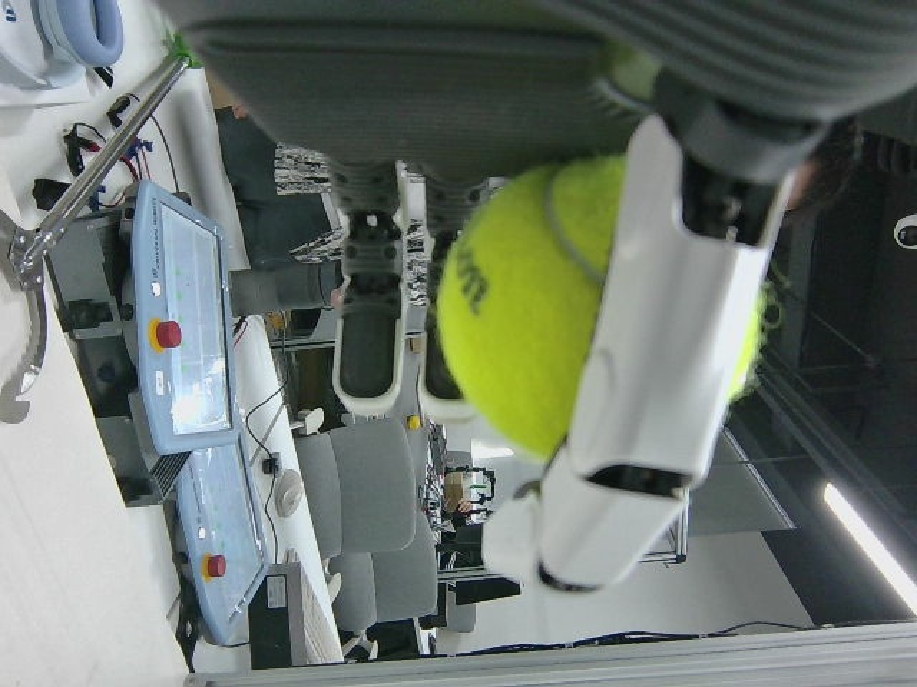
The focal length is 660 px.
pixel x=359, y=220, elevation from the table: 12.9 inches
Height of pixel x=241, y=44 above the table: 13.1 inches
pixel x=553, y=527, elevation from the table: 14.4 inches
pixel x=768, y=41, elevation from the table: 15.2 inches
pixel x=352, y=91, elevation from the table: 13.5 inches
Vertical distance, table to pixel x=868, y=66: 15.6 inches
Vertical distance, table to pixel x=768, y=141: 15.3 inches
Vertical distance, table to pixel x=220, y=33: 13.0 inches
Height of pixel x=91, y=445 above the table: 0.0 inches
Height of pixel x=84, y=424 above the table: 0.0 inches
